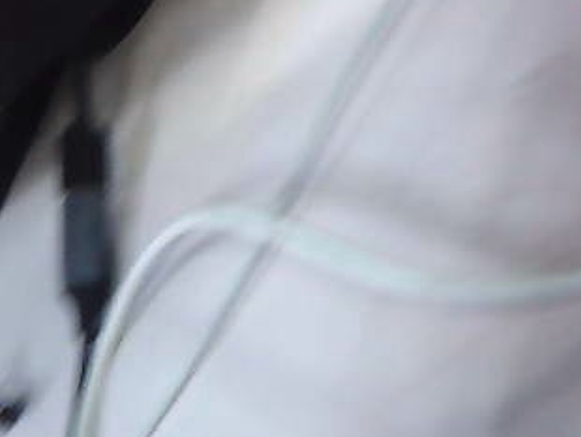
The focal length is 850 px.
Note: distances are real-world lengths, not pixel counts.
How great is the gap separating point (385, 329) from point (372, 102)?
0.075 metres

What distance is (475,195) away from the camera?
8.63 inches

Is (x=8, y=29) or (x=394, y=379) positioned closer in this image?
(x=394, y=379)

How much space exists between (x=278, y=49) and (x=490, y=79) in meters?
0.100

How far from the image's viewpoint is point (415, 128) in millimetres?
245

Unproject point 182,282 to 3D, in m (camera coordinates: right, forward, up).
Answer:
(-0.038, 0.300, -0.022)

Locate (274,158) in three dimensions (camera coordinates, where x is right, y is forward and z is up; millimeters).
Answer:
(-5, 287, 20)

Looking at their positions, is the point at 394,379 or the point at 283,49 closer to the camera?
the point at 394,379

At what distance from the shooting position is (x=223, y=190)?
30.2cm

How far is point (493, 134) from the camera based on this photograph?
223mm

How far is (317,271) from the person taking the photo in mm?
251

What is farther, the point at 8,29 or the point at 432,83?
the point at 8,29

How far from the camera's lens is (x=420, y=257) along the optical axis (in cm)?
22.4

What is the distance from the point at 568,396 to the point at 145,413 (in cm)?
15.5

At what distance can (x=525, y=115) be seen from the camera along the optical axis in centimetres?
21.8

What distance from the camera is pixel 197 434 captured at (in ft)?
0.860

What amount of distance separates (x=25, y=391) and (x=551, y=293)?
9.48 inches

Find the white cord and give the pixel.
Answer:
(229, 214)
